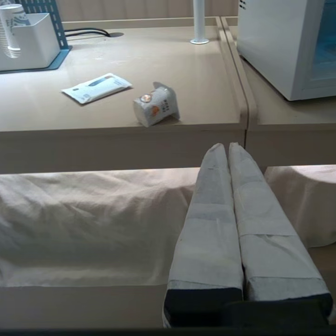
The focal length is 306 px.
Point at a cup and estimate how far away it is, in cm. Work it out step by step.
Pixel: (156, 105)
Opposite edges: (133, 108), (176, 98)
Apparent size = √((176 − 133)² + (108 − 98)²) = 44 px
Actual size ≈ 7.5 cm
Depth = focal length × actual size / apparent size = 306 × 7.5 / 44 = 52.2 cm
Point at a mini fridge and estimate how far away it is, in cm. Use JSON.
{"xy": [271, 56], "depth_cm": 62.0}
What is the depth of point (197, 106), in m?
0.593
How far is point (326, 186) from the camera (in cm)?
80.3
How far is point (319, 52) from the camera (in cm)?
65.6
